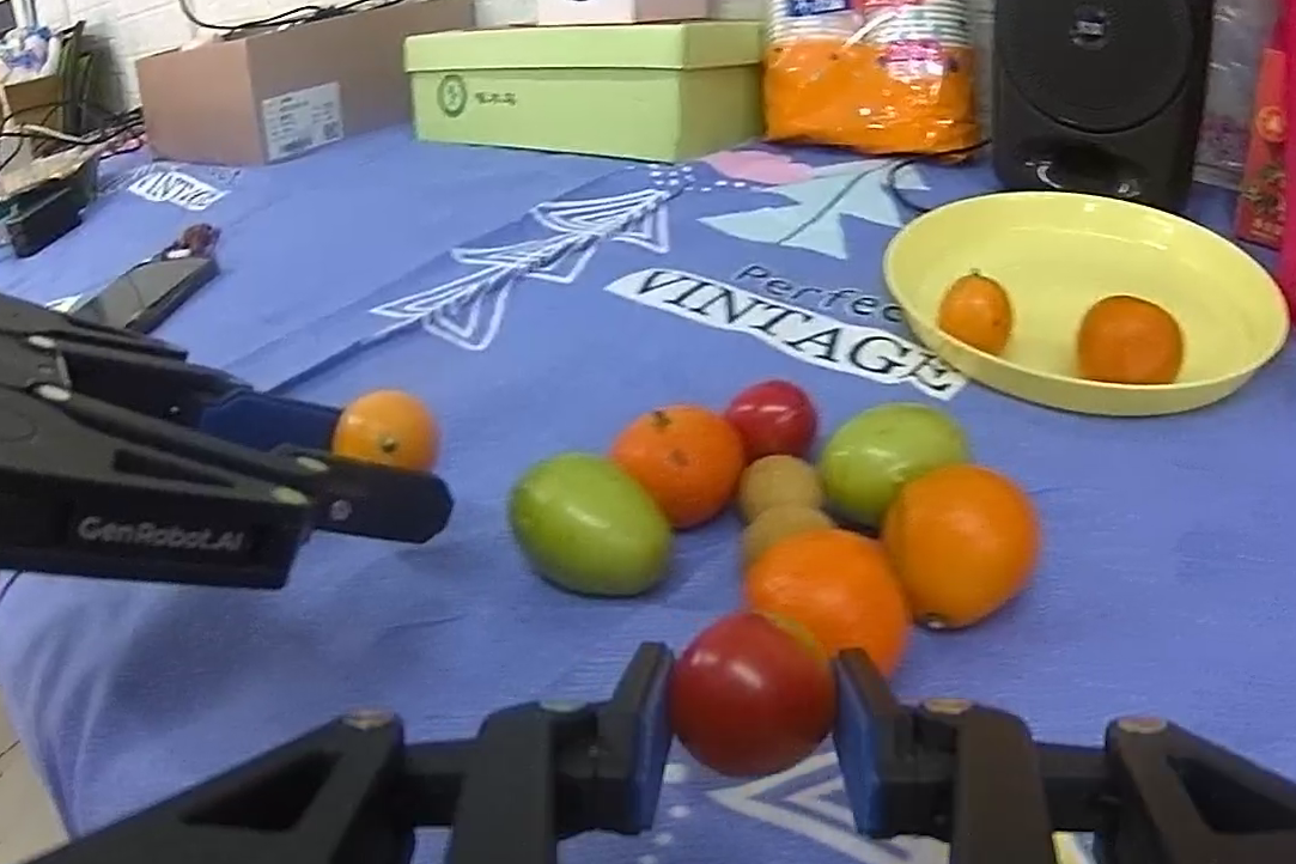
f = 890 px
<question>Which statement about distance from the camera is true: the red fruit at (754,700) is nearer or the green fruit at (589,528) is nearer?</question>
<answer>the red fruit is nearer</answer>
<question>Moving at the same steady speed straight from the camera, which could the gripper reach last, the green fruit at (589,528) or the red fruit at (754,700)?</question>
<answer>the green fruit</answer>
